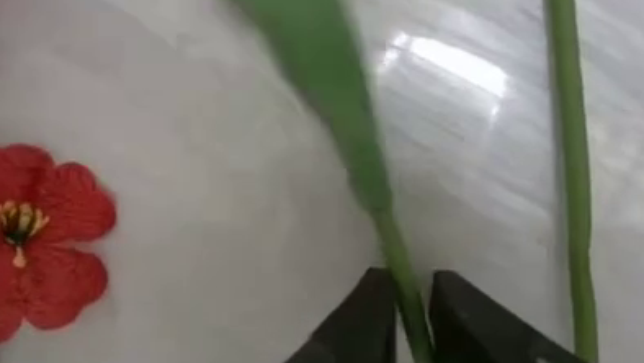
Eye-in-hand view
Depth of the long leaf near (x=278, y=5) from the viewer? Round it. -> ~4 inches
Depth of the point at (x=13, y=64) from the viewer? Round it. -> ~4 inches
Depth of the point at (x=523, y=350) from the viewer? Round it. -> ~3 inches
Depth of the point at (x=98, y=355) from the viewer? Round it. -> ~4 inches
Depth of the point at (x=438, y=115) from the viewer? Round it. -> ~4 inches
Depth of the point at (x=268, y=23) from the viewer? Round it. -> ~4 inches
